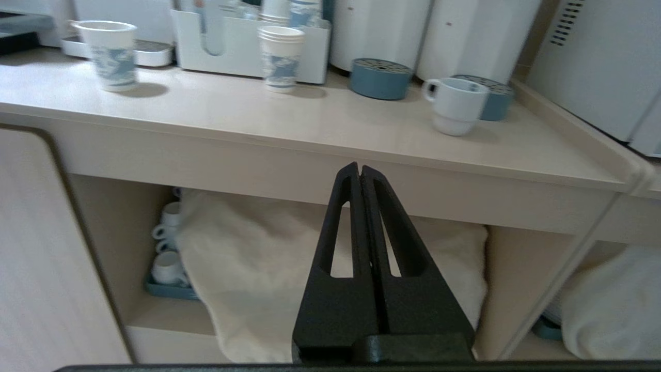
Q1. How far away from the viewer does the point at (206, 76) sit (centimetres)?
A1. 63.3 cm

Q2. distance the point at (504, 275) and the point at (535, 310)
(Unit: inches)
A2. 3.9 in

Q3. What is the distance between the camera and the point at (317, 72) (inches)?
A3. 25.6 in

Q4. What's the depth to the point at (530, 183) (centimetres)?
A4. 47.5 cm

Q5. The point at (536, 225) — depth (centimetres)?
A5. 52.2 cm

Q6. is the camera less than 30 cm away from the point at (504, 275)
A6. No

